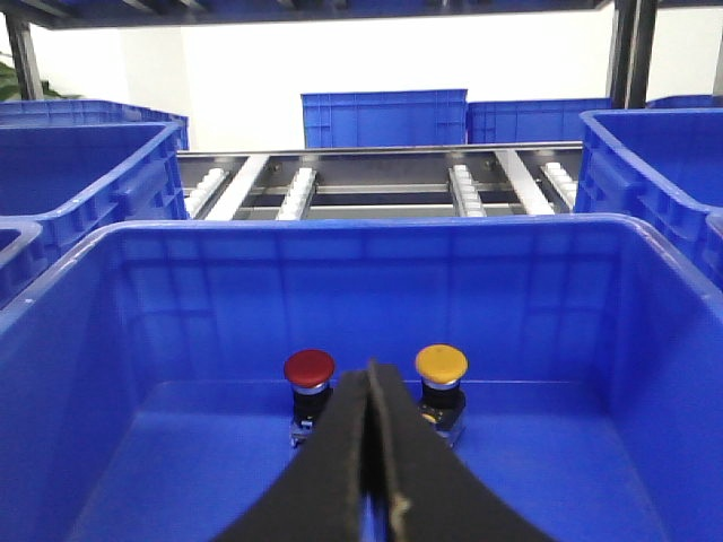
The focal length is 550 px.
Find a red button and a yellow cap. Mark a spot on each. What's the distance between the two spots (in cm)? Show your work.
Red button: pixel (310, 367), depth ≈ 41.2 cm
Yellow cap: pixel (441, 364), depth ≈ 40.8 cm
Offset in the image plane ≈ 9.7 cm
Depth offset = 41.2 − 40.8 = 0.4 cm
Distance = √(offset in the image plane² + depth offset²) = √(9.7² + 0.4²) = 9.7 cm
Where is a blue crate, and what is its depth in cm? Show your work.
Location: (420, 117)
Edge pixels: (304, 121), (464, 116)
Size in pixels = √((464 − 304)² + (121 − 116)²) = 160 px
True size ≈ 38.9 cm
Depth = focal length × true size ÷ size in pixels = 550 × 38.9 ÷ 160 = 133.7 cm
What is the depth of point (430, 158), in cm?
103.4
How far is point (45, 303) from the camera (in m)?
0.356
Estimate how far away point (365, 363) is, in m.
0.491
